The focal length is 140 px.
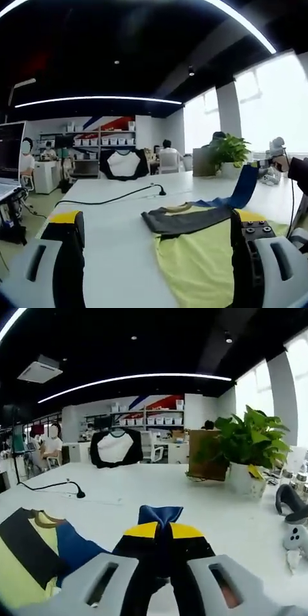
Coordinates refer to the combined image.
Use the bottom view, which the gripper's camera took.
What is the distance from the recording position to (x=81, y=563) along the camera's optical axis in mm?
190

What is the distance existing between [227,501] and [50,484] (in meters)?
0.845

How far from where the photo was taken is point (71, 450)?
10.346ft

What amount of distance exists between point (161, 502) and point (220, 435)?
0.341 m

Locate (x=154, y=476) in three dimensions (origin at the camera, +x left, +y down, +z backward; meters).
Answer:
(0.000, 0.081, -0.743)

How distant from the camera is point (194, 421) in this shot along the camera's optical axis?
4.778 meters

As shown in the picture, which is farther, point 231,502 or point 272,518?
point 231,502

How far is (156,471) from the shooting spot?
83.9 centimetres

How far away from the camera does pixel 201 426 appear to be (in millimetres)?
4758

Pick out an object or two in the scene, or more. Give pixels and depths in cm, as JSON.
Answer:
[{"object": "blue sleeve", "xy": [159, 514], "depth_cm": 13.4}]

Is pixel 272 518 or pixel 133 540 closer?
pixel 133 540

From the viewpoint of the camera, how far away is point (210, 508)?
15.99 inches

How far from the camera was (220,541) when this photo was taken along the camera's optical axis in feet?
0.827

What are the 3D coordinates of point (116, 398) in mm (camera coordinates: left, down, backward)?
(1632, -2675, -5206)

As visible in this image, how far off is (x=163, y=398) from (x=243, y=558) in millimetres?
5511

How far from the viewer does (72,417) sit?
5.436 metres

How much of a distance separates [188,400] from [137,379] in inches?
82.53

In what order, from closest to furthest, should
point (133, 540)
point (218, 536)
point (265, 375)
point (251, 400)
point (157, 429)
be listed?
point (133, 540), point (218, 536), point (265, 375), point (251, 400), point (157, 429)
